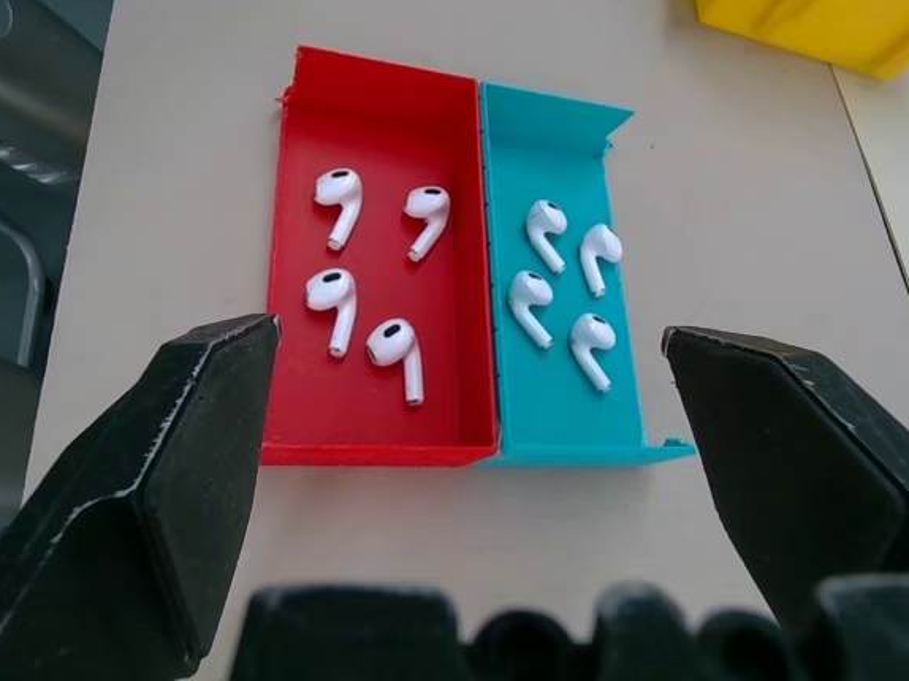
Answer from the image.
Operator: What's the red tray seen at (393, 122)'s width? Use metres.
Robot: I'd estimate 0.078 metres.
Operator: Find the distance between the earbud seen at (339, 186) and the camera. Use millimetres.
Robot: Roughly 234 millimetres.
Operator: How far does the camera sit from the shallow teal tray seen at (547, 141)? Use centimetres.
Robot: It's about 28.2 centimetres away.
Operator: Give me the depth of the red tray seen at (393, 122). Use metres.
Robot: 0.263 metres.
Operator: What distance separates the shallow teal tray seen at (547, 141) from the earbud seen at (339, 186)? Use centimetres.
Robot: ~10.3 centimetres
